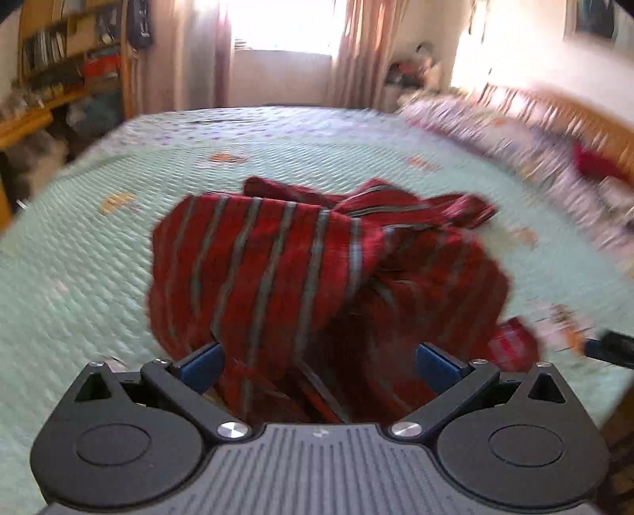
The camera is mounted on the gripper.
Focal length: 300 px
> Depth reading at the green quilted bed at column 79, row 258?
369 millimeters or so.
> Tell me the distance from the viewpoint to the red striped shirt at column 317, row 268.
Somewhere near 207 millimeters.
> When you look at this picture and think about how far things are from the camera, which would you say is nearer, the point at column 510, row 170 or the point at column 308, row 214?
That's the point at column 308, row 214.
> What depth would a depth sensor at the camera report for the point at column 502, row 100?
1461 millimeters or so.
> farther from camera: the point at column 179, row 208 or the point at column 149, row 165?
the point at column 149, row 165
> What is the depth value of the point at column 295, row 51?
About 1994 millimeters.
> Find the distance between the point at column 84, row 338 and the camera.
About 266 millimeters from the camera.
